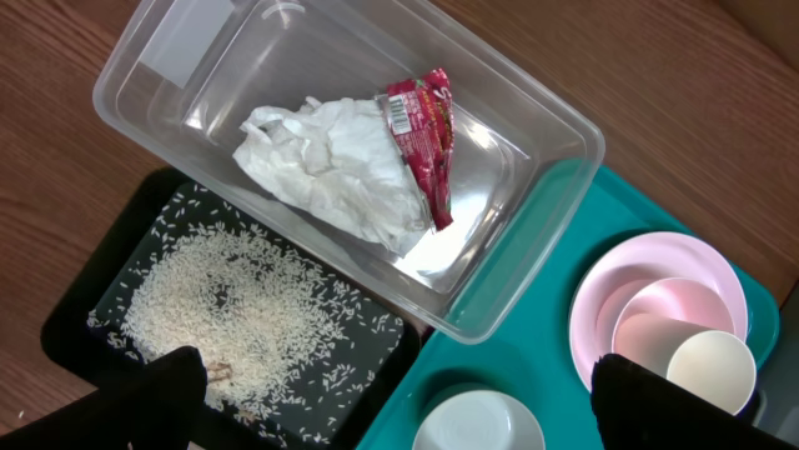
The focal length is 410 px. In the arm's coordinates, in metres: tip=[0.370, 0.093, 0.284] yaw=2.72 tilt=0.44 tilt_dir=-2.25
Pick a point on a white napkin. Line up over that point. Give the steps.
White napkin: at (332, 169)
Going straight down, the gripper lands at: (364, 251)
Gap right in the image ≈ -0.028 m
Gap up in the image ≈ 0.073 m
Image right, in the arm's axes = (cos(yaw), sin(yaw)) = (cos(2.72), sin(2.72)) = (-0.912, 0.409)
Image up, in the arm's axes = (-sin(yaw), cos(yaw)) = (-0.409, -0.912)
Move = gap right × image right + gap up × image up = -0.028 × (-0.912, 0.409) + 0.073 × (-0.409, -0.912) = (-0.004, -0.078) m
New position = tip + move = (0.370, 0.093) + (-0.004, -0.078) = (0.366, 0.015) m
Length of the move = √((-0.004)² + (-0.078)²) = 0.078 m
Lined up before moving (within 0.02 m)? 0.078 ≥ 0.02, so no
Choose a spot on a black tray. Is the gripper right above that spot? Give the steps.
Black tray: at (119, 270)
Going straight down, the gripper lands at: (364, 251)
Gap right in the image ≈ -0.220 m
Gap up in the image ≈ -0.019 m
Image right, in the arm's axes = (cos(yaw), sin(yaw)) = (cos(2.72), sin(2.72)) = (-0.912, 0.409)
Image up, in the arm's axes = (-sin(yaw), cos(yaw)) = (-0.409, -0.912)
Move = gap right × image right + gap up × image up = -0.220 × (-0.912, 0.409) + (-0.019) × (-0.409, -0.912) = (0.208, -0.073) m
New position = tip + move = (0.370, 0.093) + (0.208, -0.073) = (0.578, 0.020) m
Length of the move = √(0.208² + (-0.073)²) = 0.220 m
Lined up (within 0.02 m)? 0.220 ≥ 0.02, so no
